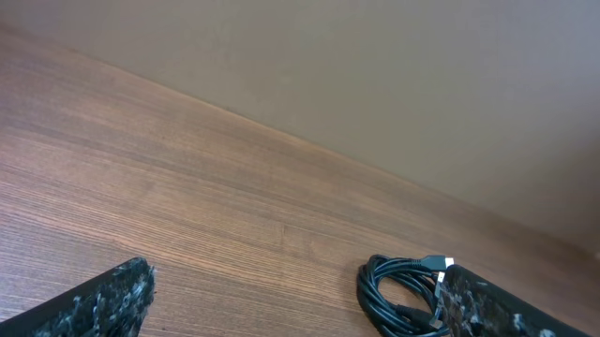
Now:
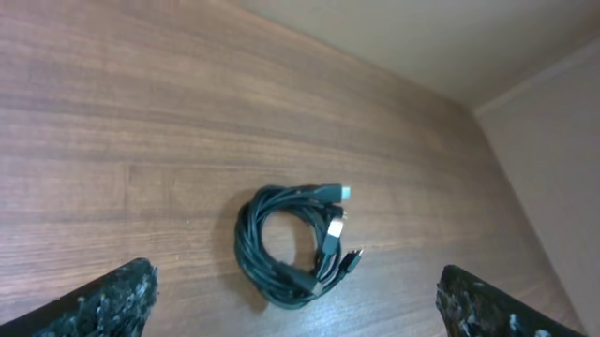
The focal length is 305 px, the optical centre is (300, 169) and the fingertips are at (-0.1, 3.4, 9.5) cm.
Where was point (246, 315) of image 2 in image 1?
out of view
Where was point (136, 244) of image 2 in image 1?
[288, 269]
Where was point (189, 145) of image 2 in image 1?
[320, 223]
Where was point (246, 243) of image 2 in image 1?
[371, 288]
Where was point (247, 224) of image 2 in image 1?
[367, 274]
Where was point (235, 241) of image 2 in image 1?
[358, 288]
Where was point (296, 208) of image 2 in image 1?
[406, 279]
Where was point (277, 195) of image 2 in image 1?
[389, 261]
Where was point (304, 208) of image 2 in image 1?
[413, 278]
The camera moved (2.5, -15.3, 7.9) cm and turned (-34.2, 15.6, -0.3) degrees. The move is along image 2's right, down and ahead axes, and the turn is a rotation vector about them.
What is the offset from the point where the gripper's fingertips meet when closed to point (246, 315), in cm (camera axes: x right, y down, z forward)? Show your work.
Match in image 1: out of view, so can't triangulate
Depth ≈ 26.8 cm
Right of the camera = (x − centre x) × depth ÷ focal length = (246 − 300) × 26.8 ÷ 305 = -4.7 cm
Down from the camera = (y − centre y) × depth ÷ focal length = (315 − 169) × 26.8 ÷ 305 = 12.8 cm
Offset = (right, down, depth) − fingertips = (-4.7, 12.8, 26.8) − (-0.1, 3.4, 9.5) = (-4.6, 9.4, 17.3) cm
Between the fingers? no
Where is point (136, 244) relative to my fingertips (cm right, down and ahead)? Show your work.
Match in image 1: (288, 269)
Lens distortion: small
Without the rotation = (288, 269) rotated by (34.2, -15.6, 0.3) degrees = (200, 80)
Shift in y = 80 − 244 = -164 px
Pixels from centre = 80 − 169 = -89 px
Depth = (focal length × move down − pixels from centre × move ahead) ÷ shift = (305 × (-15.3) − (-89) × 7.9) ÷ (-164) = (-4666.5 − (-703.1)) ÷ (-164) = -3963.4 ÷ (-164) = 24.2 cm
Right of the camera ≈ -13.2 cm
Down from the camera ≈ 6.1 cm
Offset = (right, down, depth) − fingertips = (-13.2, 6.1, 24.2) − (-0.1, 3.4, 9.5) = (-13.1, 2.7, 14.7) cm
Between the fingers? no
